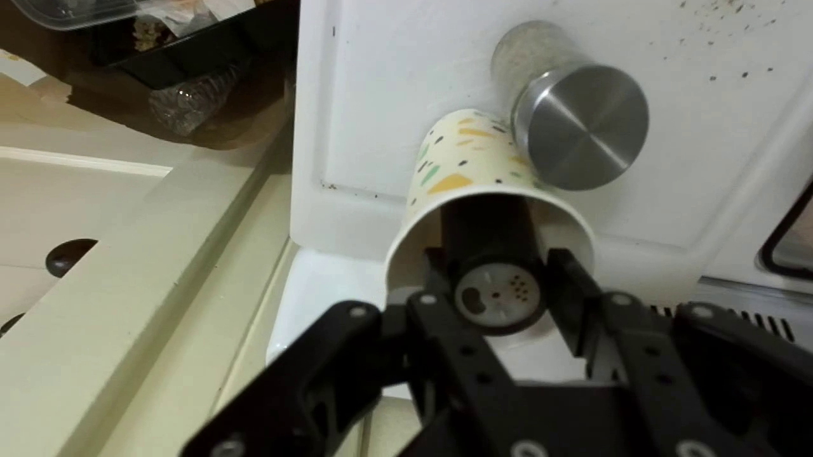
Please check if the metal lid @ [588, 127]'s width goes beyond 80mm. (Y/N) N
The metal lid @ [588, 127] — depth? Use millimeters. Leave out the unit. 160
